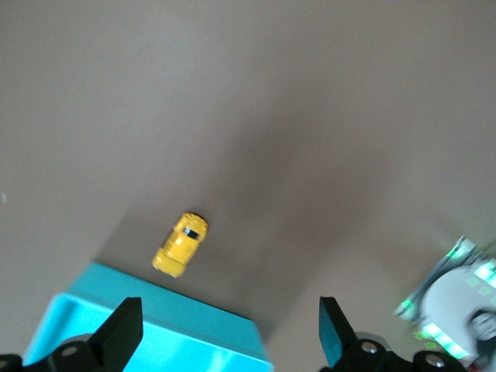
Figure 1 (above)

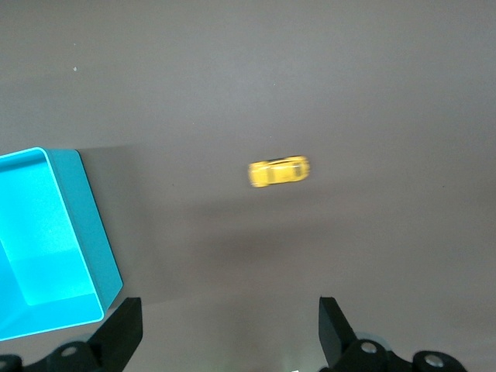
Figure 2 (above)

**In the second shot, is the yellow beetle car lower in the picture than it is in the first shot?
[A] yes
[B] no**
[B]

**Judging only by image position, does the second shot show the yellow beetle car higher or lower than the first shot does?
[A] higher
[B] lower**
[A]

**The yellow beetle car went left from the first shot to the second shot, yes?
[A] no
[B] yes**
[A]

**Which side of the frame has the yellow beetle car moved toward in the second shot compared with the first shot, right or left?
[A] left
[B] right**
[B]

